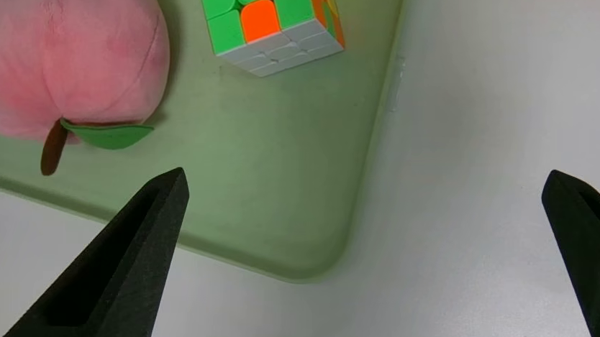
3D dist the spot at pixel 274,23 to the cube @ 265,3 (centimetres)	1.1
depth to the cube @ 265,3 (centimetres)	23.0
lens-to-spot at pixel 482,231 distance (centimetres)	24.7
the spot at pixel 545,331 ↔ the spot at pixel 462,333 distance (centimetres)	4.3
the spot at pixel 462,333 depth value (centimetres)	24.8
